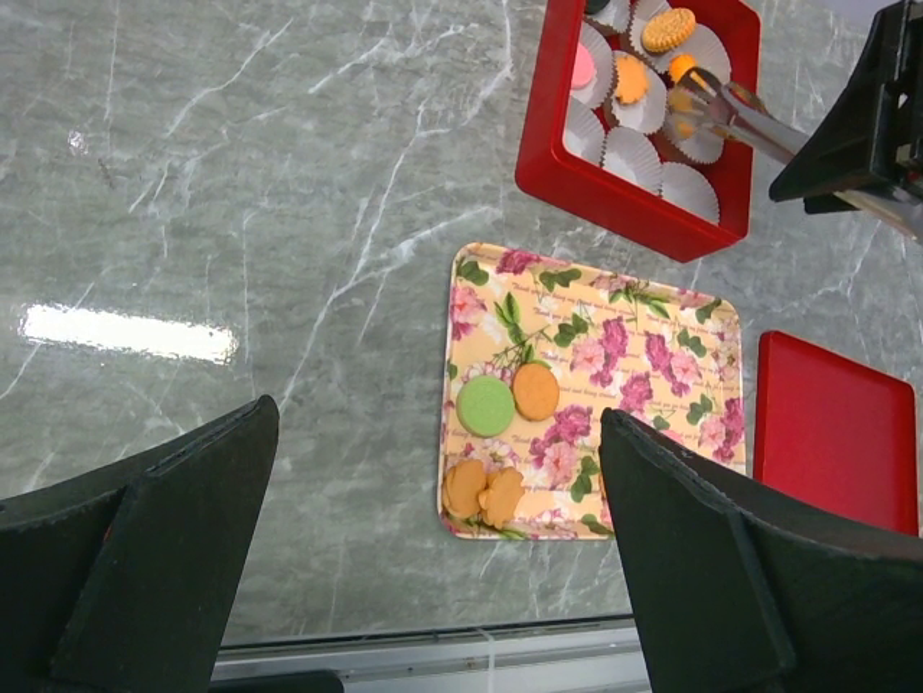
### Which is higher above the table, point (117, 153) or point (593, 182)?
It's point (593, 182).

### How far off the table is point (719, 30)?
It's 3.6 cm up.

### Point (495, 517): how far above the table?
Its height is 2.3 cm.

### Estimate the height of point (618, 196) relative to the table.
It's 5.1 cm up.

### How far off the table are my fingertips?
The drop is 23.8 cm.

